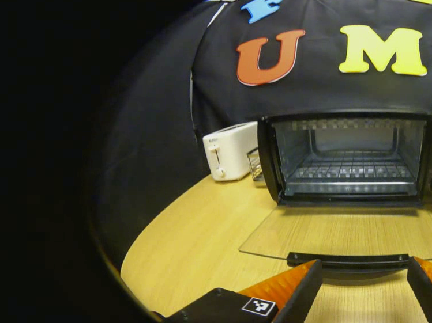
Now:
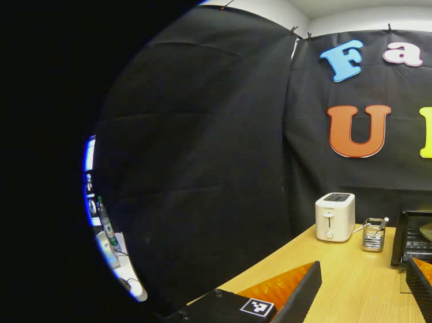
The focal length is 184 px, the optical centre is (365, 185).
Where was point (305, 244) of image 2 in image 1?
[203, 189]
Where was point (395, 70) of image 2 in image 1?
[317, 0]
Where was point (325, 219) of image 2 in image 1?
[212, 154]
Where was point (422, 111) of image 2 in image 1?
[344, 29]
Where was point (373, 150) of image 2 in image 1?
[282, 72]
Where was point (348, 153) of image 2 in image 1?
[255, 81]
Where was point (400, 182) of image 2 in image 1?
[315, 104]
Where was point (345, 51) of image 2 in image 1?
out of view
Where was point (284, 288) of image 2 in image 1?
on the gripper
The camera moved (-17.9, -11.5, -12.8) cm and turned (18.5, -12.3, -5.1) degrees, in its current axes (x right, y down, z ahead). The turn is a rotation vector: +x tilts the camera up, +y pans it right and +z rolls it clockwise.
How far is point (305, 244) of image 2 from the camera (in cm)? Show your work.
In image 1: (203, 189)
Lens distortion: too large to triangulate
Estimated depth ≈ 56.4 cm
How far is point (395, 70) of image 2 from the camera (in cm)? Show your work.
In image 1: (317, 0)
Lens distortion: too large to triangulate
Estimated depth ≈ 76.1 cm
